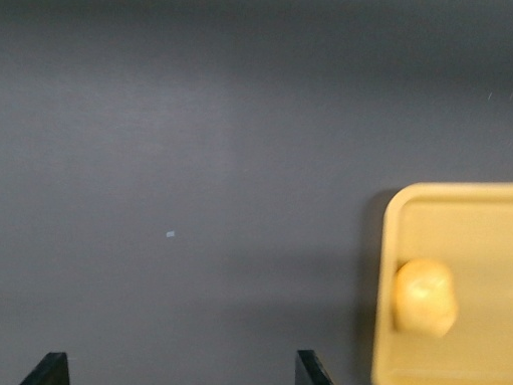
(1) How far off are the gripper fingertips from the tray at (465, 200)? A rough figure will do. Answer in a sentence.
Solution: Distance from the claw tips to the tray at (465, 200) is estimated at 43 cm.
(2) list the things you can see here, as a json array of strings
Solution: ["yellow tray", "rounded yellow object", "dark grey surface", "small pale speck", "black gripper fingertips"]
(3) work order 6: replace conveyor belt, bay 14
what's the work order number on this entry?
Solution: it's work order 6.
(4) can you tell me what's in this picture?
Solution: it's a view down at a plain dark grey surface, with part of a yellow tray holding a rounded yellow lump at the right and two dark gripper tips at the bottom edge.
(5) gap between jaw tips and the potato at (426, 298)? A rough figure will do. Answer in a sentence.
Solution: From the end effector fingertips to the potato at (426, 298) it is 36 cm.
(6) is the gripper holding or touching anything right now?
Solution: no, there's nothing between its fingers.
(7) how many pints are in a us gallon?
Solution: there are 8 pints in a us gallon.
